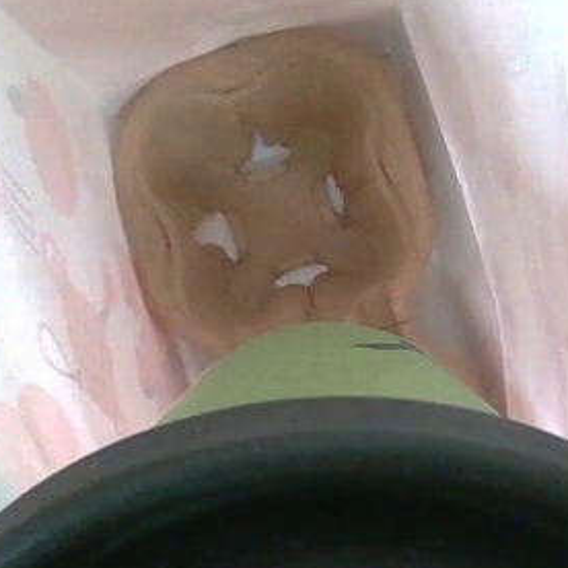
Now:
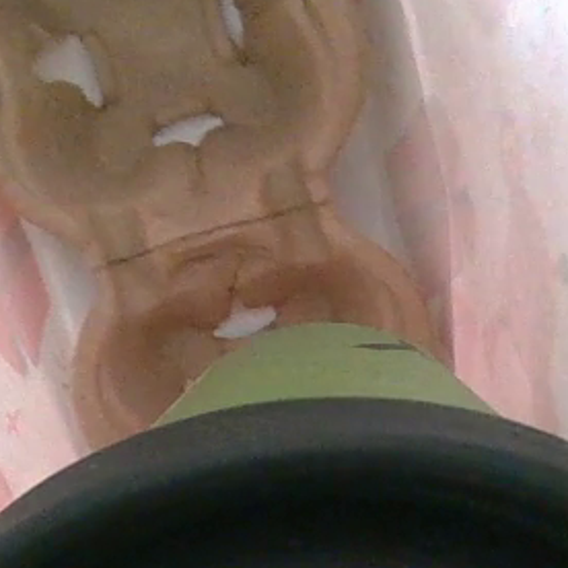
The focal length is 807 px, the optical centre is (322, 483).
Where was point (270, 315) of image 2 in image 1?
hidden
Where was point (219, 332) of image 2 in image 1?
hidden
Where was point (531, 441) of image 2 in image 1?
on the gripper
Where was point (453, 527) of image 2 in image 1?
on the gripper
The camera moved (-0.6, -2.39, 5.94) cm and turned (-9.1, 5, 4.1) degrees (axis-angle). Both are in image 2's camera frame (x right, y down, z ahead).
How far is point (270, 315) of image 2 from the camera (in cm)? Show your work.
Match in image 1: hidden, so can't triangulate
Depth by eye ≈ 22.0 cm
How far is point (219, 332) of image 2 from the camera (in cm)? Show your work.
Match in image 1: hidden, so can't triangulate
Depth by eye ≈ 21.9 cm
